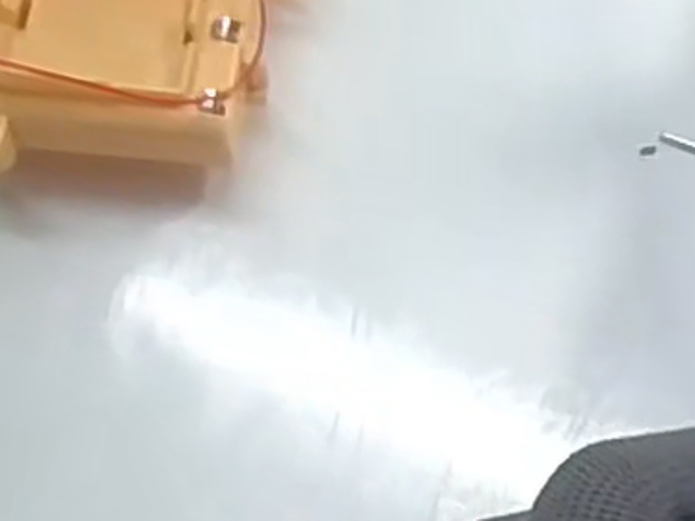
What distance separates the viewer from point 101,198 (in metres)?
0.257

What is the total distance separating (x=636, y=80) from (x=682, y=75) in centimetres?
1.1

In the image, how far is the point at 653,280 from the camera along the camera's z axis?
0.805 feet

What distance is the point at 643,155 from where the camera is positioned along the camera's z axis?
0.828 ft

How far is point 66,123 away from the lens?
245mm

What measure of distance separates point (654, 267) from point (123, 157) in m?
0.116

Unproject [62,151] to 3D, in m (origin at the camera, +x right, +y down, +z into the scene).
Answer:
(-0.060, -0.023, 0.248)

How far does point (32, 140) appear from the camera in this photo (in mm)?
246

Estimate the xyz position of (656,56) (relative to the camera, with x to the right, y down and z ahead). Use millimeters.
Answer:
(72, -47, 263)

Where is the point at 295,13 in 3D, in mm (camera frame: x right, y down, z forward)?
(-12, -58, 272)

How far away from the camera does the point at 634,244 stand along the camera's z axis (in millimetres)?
248

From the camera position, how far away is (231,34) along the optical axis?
24.6 centimetres

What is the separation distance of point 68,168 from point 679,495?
160mm

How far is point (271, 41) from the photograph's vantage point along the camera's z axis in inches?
10.47

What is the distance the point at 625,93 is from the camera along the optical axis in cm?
26.0
